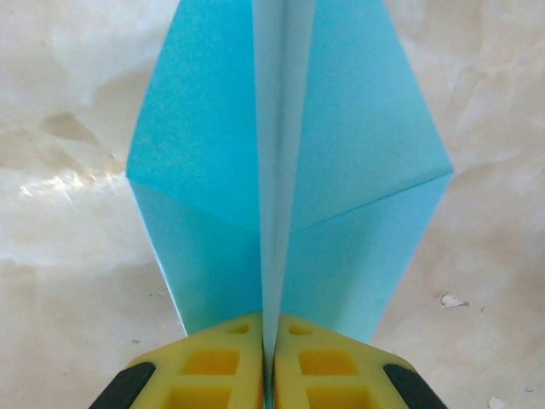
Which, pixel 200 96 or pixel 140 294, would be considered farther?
pixel 140 294

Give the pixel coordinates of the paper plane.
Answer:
(349,170)

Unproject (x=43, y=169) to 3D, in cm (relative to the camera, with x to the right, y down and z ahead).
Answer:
(-6.6, -1.1, 9.8)

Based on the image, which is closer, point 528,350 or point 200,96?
point 200,96

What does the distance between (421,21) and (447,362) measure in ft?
0.407

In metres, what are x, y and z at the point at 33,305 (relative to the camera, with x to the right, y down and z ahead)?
(-0.074, 0.031, 0.105)

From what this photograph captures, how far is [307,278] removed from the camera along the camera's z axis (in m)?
0.089

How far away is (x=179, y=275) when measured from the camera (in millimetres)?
91

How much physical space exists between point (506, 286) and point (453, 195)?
4.5 centimetres

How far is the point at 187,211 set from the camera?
0.078m

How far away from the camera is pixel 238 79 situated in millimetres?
81

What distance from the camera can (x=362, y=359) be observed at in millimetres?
66

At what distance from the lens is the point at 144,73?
9.6 centimetres

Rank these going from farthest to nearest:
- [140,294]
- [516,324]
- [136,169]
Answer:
[516,324] → [140,294] → [136,169]

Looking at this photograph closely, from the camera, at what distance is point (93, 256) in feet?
0.343

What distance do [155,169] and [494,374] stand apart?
15.2 centimetres

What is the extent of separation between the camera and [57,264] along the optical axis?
10.4cm

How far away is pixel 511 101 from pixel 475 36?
0.026 m
